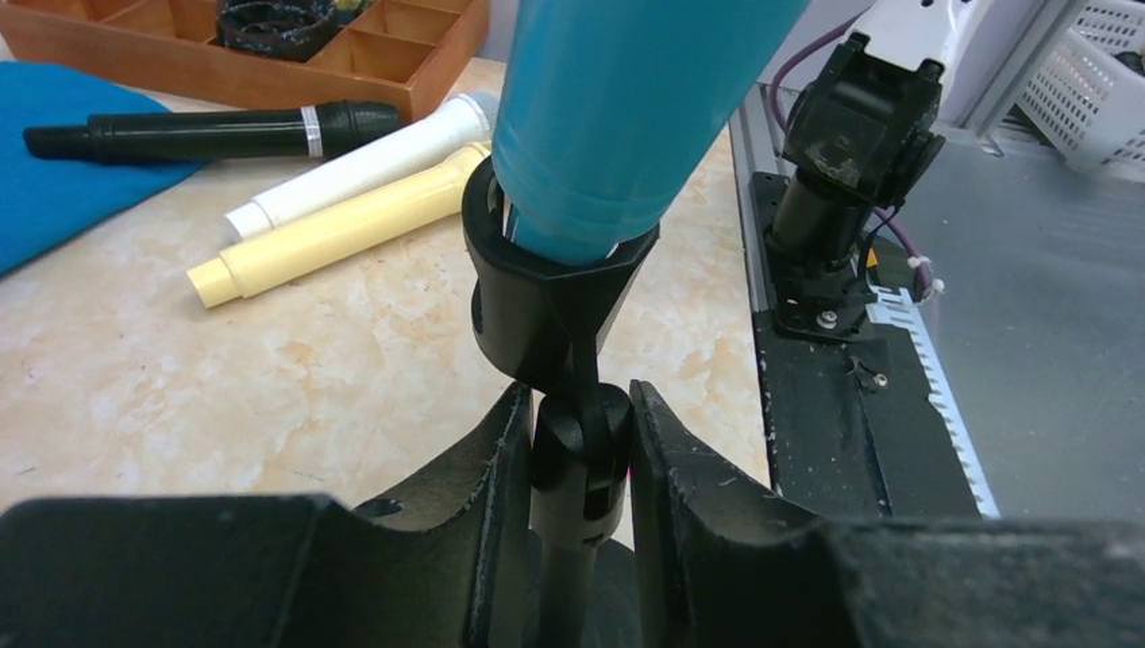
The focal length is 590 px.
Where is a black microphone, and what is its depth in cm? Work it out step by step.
Location: (203, 131)
Edges: (211, 112), (214, 159)
Size in pixels = √((214 - 211)² + (159 - 112)²) = 47 px
Real size ≈ 3.2 cm
Distance = focal length × real size / size in pixels = 590 × 3.2 / 47 = 40.2 cm
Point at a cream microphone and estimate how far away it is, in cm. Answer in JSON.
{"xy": [338, 231], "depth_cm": 37.2}
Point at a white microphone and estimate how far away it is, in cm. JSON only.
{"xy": [359, 169], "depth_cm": 41.2}
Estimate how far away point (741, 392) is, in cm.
36.4
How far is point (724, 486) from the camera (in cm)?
8.7
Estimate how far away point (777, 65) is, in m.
0.690
